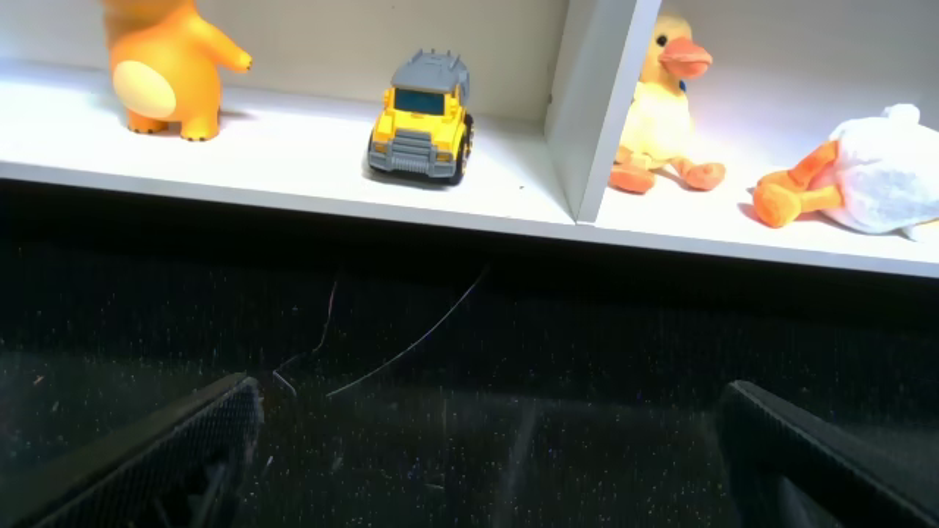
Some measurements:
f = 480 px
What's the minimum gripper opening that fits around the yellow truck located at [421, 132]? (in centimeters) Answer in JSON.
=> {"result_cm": 6.0}
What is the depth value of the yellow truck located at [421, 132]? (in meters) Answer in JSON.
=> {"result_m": 0.293}
